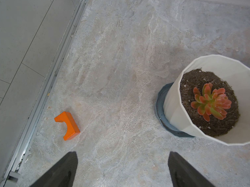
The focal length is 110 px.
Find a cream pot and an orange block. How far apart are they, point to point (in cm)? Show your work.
Cream pot: pixel (174, 109), depth ≈ 19.6 cm
Orange block: pixel (68, 125), depth ≈ 26.4 cm
Offset in the image plane ≈ 22.7 cm
Depth offset = 26.4 - 19.6 = 6.8 cm
Distance = √(offset in the image plane² + depth offset²) = √(22.7² + 6.8²) = 23.7 cm
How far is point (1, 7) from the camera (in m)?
0.232
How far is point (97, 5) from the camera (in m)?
0.404
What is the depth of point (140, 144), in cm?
27.5
